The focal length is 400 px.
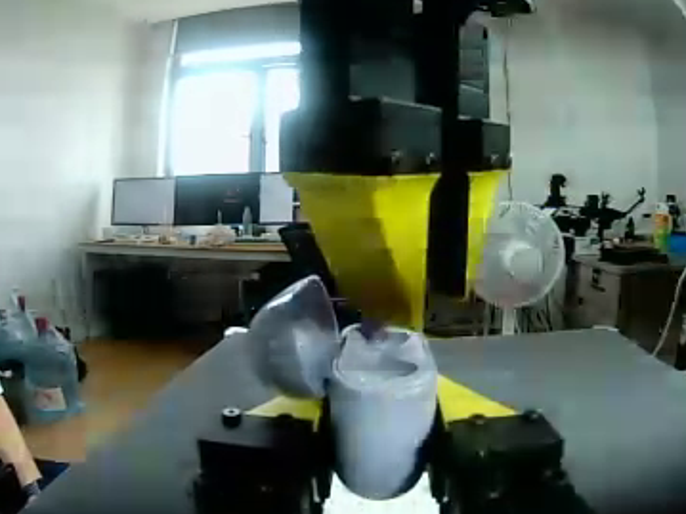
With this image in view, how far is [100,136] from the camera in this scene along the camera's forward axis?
2.548 metres

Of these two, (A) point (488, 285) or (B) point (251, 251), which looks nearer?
(A) point (488, 285)

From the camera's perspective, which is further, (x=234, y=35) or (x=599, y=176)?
(x=234, y=35)

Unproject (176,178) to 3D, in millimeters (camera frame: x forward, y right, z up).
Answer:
(2601, -1167, 524)

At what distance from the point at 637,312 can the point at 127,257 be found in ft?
10.504

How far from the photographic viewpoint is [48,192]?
210.1 cm

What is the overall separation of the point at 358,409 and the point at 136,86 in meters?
3.609

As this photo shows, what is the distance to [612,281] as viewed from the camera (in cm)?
129.2

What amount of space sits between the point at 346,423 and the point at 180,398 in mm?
417

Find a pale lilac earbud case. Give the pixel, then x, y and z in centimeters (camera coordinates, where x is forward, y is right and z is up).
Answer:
(381,409), at (8.7, 0.8, -3.5)

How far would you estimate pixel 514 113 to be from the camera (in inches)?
100.88

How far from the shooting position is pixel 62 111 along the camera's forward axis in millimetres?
2127

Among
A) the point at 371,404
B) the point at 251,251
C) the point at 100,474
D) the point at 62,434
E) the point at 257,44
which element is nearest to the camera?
the point at 371,404

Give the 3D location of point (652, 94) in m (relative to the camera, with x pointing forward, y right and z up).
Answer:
(2.266, 2.409, 1.241)

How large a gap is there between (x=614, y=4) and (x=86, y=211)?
4.320m

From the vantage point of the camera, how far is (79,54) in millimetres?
2157

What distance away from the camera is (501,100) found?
2546 millimetres

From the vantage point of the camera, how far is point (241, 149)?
9.874 feet
